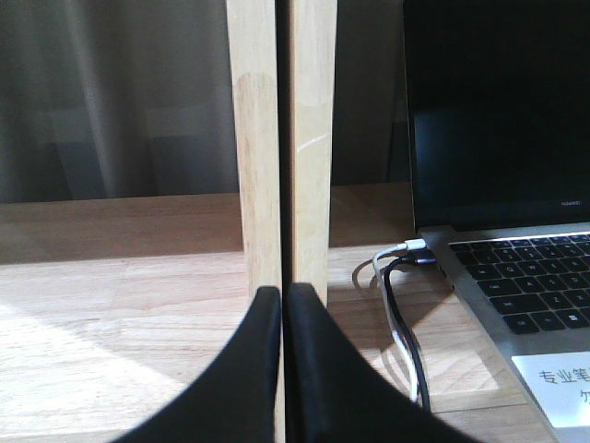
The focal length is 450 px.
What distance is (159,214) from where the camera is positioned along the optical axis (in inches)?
19.10

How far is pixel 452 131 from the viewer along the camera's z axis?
0.424 m

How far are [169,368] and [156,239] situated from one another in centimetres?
16.5

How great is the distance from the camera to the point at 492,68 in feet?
1.379

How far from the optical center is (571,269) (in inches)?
14.58

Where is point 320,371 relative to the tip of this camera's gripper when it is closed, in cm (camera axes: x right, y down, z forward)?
(0.6, -0.2, -4.4)

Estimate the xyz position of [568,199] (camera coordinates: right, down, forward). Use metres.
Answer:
(0.269, -0.003, 0.436)

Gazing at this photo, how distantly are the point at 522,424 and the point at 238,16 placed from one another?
273mm

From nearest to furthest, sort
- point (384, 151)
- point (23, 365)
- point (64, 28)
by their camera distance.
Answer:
point (23, 365), point (64, 28), point (384, 151)

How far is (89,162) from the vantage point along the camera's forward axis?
24.05 inches

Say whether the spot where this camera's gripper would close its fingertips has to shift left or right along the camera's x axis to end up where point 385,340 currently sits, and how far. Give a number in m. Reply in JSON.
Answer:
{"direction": "right", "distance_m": 0.071}

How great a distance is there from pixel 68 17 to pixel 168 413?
55.0 cm

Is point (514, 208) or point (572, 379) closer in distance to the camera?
point (572, 379)

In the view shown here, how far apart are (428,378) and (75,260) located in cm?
31.0

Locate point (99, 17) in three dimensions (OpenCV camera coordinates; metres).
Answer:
(-0.211, -0.210, 0.518)

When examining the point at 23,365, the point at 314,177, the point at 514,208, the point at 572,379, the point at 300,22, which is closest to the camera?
the point at 300,22

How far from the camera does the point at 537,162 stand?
43.2 centimetres

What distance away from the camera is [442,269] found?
14.67 inches

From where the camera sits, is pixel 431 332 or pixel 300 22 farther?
pixel 431 332

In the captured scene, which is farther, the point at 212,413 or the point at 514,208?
the point at 514,208

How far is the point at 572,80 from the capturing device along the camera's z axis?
428 millimetres

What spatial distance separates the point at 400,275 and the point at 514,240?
11.1 centimetres

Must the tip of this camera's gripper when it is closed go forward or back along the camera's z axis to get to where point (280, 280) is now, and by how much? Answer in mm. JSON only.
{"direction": "forward", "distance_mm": 102}

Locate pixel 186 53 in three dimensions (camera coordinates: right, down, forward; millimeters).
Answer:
(-118, -179, 549)

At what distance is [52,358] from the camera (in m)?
0.312

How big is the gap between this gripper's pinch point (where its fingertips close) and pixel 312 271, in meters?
0.106

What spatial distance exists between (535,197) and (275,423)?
0.442 metres
